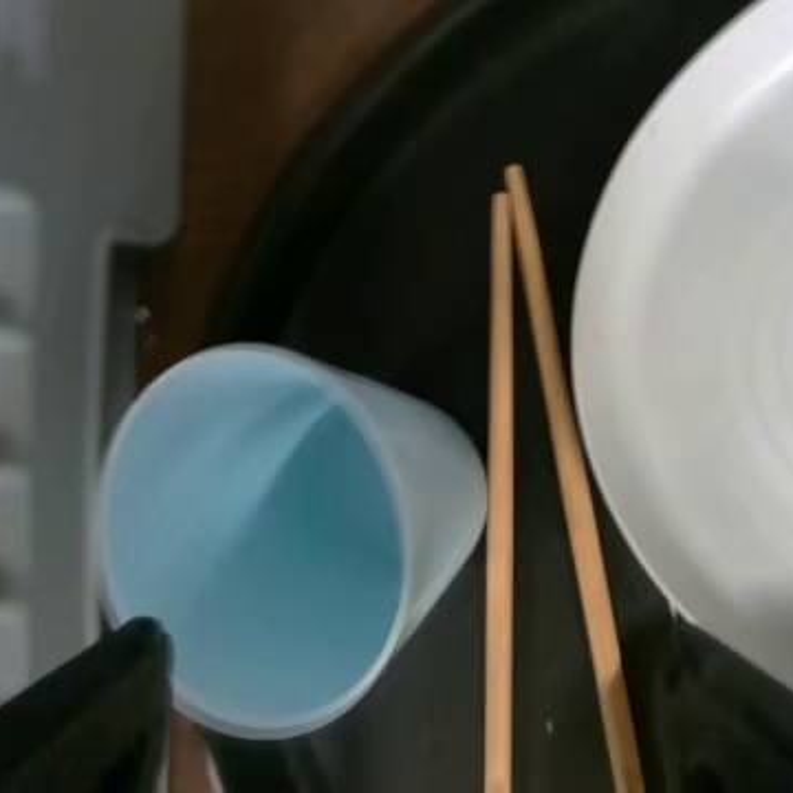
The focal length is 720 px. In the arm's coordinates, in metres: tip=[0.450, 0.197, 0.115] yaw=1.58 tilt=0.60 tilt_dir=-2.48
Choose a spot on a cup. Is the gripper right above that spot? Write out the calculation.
Cup: pixel (291, 498)
Spot straight below the gripper: (566, 534)
Gap right in the image ≈ -0.070 m
Gap up in the image ≈ 0.010 m
Image right, in the arm's axes = (cos(yaw), sin(yaw)) = (cos(1.58), sin(1.58)) = (-0.009, 1.000)
Image up, in the arm's axes = (-sin(yaw), cos(yaw)) = (-1.000, -0.009)
Move = gap right × image right + gap up × image up = -0.070 × (-0.009, 1.000) + 0.010 × (-1.000, -0.009) = (-0.009, -0.070) m
New position = tip + move = (0.450, 0.197) + (-0.009, -0.070) = (0.441, 0.127) m
Length of the move = √((-0.009)² + (-0.070)²) = 0.071 m
Lined up (within 0.02 m)? 0.071 ≥ 0.02, so no
